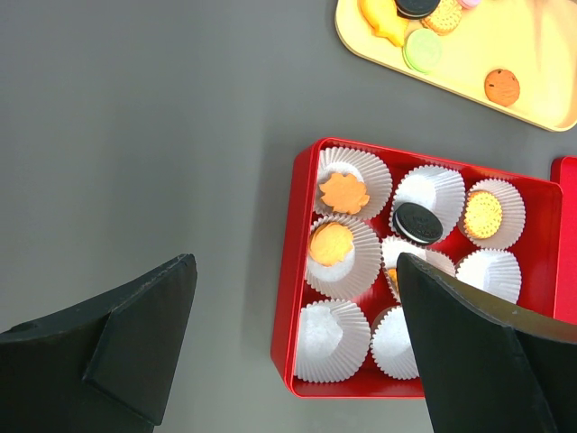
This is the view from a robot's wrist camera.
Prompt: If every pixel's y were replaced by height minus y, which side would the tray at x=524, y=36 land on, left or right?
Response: right

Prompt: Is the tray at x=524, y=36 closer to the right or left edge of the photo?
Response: right

